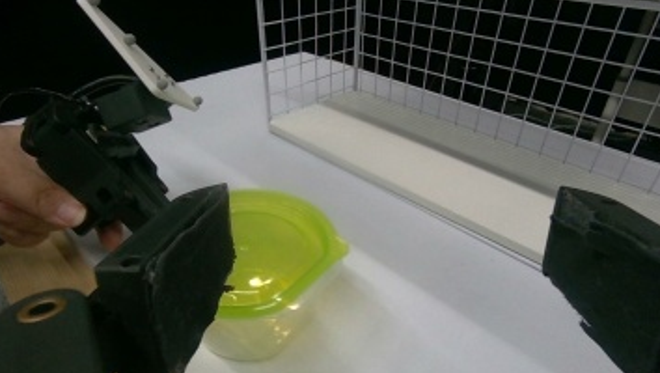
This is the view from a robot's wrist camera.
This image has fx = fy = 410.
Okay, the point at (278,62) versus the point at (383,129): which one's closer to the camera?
the point at (383,129)
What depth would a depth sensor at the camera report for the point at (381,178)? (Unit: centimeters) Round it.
39 centimetres
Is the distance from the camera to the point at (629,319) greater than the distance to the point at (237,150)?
no
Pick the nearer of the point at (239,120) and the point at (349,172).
the point at (349,172)
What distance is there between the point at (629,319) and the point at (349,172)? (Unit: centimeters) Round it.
35 centimetres
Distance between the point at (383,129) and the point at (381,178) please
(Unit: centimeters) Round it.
10 centimetres
